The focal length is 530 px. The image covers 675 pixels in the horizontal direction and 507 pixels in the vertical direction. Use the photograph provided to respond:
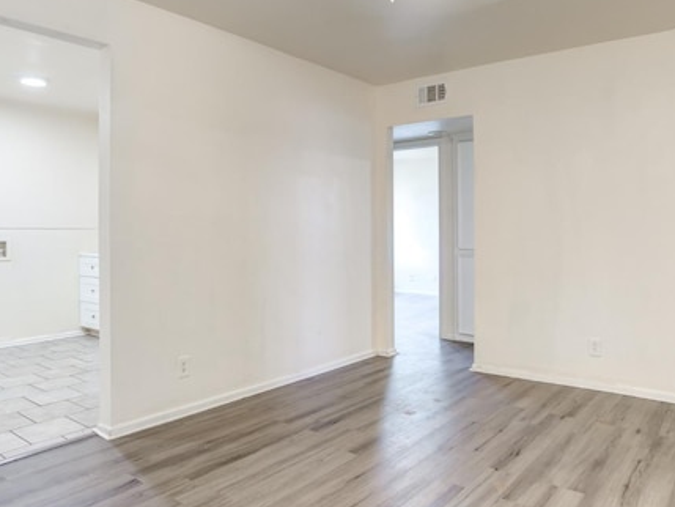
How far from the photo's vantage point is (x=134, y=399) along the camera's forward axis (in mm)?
3052

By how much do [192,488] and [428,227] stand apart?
8.21 metres

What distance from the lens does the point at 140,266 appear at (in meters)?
3.06

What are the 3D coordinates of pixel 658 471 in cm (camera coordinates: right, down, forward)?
(152, 103, 256)

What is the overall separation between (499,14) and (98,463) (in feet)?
10.9

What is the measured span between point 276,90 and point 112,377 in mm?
2246

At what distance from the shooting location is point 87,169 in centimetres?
588

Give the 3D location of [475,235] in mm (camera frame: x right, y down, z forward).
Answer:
(1134, -154, 4338)

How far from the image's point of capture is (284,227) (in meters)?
3.98

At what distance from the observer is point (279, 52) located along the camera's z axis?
386 centimetres

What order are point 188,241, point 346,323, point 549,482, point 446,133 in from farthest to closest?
point 446,133 → point 346,323 → point 188,241 → point 549,482

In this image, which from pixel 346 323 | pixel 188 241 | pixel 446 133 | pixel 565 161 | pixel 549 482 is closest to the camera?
pixel 549 482

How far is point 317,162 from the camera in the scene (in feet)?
14.0

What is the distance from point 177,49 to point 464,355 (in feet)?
11.5

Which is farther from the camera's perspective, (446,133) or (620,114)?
(446,133)

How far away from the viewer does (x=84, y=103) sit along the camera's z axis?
208 inches

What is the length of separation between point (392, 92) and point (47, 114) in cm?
366

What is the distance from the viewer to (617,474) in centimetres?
253

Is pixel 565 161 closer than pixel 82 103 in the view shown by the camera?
Yes

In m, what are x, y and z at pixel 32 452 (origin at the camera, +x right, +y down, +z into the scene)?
(-1.57, 1.02, 2.75)

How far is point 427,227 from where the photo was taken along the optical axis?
10110 mm

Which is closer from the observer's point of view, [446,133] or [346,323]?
[346,323]

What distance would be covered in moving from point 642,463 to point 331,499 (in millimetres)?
1558
